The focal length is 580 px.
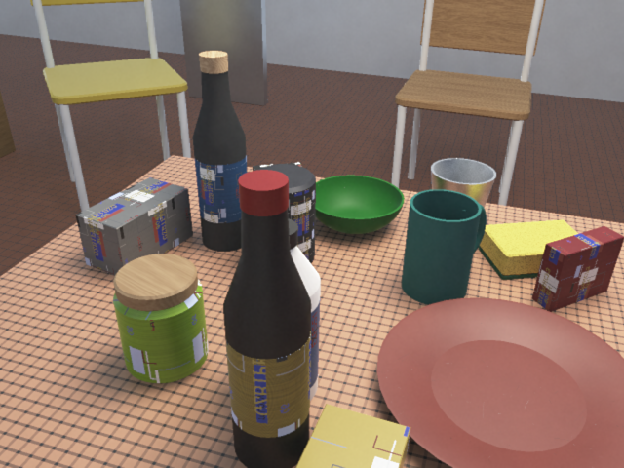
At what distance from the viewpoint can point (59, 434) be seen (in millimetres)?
473

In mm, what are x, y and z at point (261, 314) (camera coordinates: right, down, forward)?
(-32, 51, 370)

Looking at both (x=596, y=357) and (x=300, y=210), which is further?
(x=300, y=210)

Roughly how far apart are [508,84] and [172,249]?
5.666 feet

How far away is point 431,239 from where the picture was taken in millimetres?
587

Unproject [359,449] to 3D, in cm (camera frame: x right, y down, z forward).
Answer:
(3.5, 15.9, 42.6)

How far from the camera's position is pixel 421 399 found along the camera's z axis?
49.6 cm

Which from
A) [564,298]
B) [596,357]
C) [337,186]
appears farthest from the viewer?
[337,186]

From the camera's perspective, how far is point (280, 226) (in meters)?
0.355

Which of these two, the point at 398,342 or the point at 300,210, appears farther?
the point at 300,210

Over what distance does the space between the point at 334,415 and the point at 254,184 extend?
20.9 cm

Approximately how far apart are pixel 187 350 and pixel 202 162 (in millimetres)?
238

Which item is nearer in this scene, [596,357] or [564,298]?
[596,357]

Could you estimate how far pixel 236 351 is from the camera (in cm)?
39.0

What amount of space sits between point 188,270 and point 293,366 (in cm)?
15.7

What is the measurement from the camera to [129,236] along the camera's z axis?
25.42 inches

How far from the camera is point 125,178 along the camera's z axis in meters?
2.423

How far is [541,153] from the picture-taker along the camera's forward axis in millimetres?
2738

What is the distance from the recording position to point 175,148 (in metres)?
2.717

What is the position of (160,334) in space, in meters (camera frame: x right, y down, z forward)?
(-0.126, 0.084, 0.487)

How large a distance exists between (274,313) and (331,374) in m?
0.185

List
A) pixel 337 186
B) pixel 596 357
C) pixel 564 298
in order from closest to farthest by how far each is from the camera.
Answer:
pixel 596 357
pixel 564 298
pixel 337 186

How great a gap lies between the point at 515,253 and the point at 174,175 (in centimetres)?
52.3
